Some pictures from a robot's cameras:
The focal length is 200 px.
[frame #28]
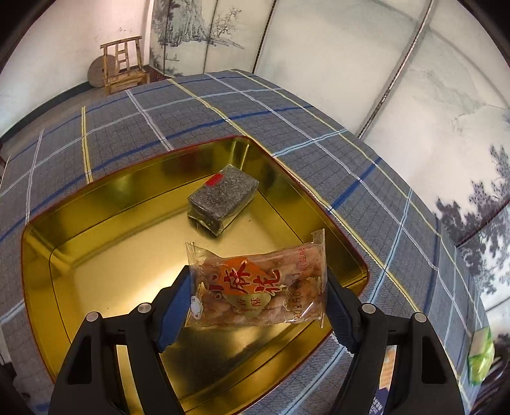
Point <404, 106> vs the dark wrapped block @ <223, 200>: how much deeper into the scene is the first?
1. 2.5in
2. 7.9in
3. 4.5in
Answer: 2
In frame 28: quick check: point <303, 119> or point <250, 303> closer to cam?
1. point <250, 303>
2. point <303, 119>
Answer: 1
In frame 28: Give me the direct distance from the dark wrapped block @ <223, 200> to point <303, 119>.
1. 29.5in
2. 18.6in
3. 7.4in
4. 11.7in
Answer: 4
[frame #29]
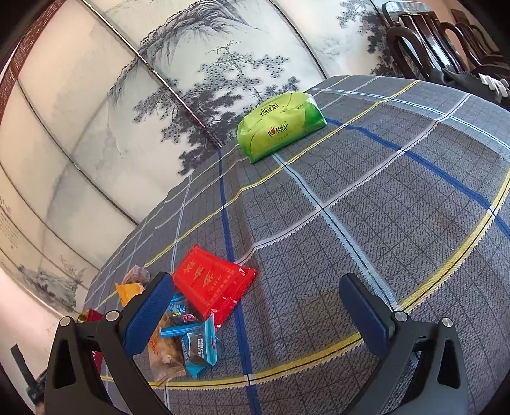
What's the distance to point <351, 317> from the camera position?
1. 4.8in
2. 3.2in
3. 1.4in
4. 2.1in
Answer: 2
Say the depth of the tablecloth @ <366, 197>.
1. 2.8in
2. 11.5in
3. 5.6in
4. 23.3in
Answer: 3
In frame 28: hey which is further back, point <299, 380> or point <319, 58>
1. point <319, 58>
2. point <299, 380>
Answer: 1
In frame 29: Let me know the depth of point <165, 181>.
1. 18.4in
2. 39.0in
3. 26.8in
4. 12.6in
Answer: 3
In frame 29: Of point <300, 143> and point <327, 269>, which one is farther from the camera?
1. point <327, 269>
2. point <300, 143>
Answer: 2
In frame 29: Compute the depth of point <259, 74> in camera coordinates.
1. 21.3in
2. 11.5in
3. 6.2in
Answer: 1
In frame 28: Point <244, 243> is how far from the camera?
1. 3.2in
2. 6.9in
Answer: 2
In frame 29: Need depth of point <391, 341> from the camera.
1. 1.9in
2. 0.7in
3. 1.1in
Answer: 1
